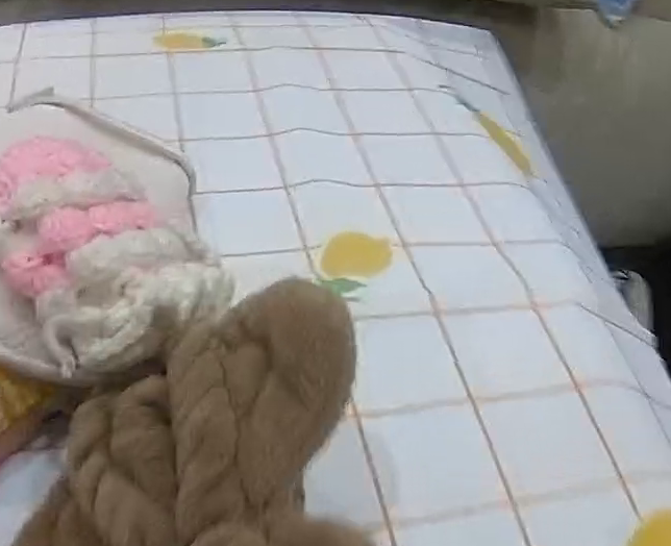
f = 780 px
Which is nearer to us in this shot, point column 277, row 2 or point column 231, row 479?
point column 231, row 479
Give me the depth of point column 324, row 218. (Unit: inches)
About 14.8 inches.
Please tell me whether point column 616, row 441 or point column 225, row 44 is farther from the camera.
That's point column 225, row 44.
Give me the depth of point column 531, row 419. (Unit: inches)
Its depth is about 11.8 inches.
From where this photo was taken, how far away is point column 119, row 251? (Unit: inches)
The camera is 9.4 inches from point column 119, row 251.
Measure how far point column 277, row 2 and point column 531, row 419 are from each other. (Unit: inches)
About 15.6 inches.
